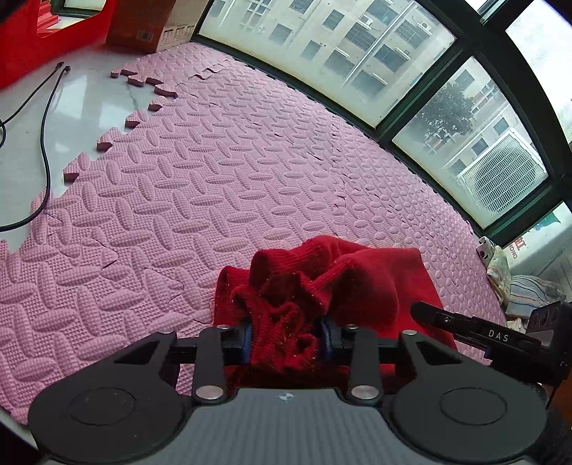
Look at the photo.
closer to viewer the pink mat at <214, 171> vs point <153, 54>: pink mat at <214, 171>
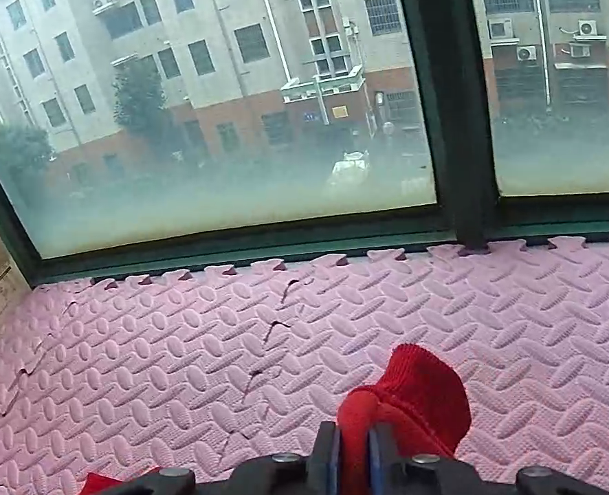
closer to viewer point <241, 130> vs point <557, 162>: point <557, 162>
